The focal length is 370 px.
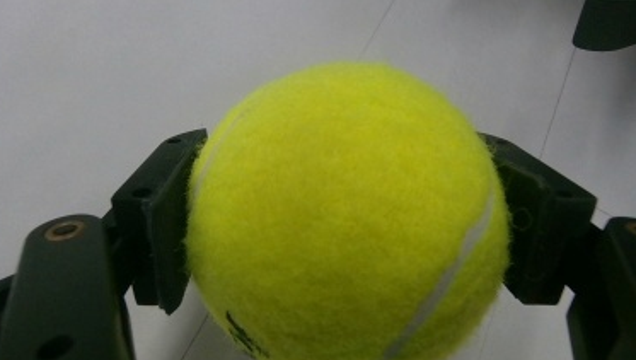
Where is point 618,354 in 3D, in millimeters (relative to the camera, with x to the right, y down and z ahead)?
(46, 27, 58)

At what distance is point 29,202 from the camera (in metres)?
0.120

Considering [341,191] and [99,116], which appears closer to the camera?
[341,191]

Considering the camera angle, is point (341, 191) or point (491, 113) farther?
point (491, 113)

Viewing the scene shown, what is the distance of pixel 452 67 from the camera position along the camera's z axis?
17.7 centimetres

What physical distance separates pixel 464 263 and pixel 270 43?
136 millimetres

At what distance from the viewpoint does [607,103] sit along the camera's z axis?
0.189 meters

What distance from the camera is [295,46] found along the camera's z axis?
16.3cm

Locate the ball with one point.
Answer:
(343, 220)

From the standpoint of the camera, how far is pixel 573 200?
7.6 centimetres

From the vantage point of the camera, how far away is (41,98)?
132 mm

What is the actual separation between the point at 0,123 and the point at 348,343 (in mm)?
144

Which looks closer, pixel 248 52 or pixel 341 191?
pixel 341 191

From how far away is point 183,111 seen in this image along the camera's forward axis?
0.142 metres

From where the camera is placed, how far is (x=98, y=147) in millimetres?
130

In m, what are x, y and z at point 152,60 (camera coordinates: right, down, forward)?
(-0.066, -0.048, 0.146)
